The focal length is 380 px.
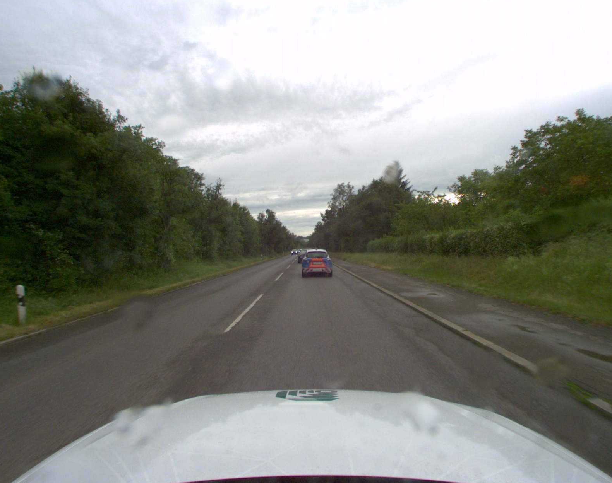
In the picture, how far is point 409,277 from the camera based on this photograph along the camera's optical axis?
17062mm

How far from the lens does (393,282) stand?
50.9 ft

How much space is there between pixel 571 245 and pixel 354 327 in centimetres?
993

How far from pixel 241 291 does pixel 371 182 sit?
44075 millimetres

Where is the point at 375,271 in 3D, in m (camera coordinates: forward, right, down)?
(22.78, 4.19, 1.79)

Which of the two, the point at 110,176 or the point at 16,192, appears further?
the point at 110,176

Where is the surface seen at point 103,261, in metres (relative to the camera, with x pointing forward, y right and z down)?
(18.11, -9.81, 0.97)

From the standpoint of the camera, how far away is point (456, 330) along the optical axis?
677 centimetres

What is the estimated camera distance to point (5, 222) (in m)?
13.1

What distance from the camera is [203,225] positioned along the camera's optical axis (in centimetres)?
3670

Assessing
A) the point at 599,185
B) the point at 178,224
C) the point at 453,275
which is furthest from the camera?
the point at 178,224

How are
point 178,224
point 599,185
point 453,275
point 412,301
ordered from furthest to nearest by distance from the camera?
point 178,224 → point 599,185 → point 453,275 → point 412,301

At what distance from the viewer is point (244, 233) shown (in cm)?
6105

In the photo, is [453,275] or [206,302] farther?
[453,275]

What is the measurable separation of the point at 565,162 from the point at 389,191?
3430 cm

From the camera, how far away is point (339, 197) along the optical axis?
77512 mm

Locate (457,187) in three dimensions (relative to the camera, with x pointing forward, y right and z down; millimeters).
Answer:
(37728, 15127, -5317)

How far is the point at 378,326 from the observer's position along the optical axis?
24.0 feet

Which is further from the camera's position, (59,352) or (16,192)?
(16,192)

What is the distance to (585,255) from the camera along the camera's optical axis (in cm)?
1196

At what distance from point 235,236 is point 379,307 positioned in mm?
39450

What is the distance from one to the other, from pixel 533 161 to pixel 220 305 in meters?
20.5

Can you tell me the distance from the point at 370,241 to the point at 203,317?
1570 inches
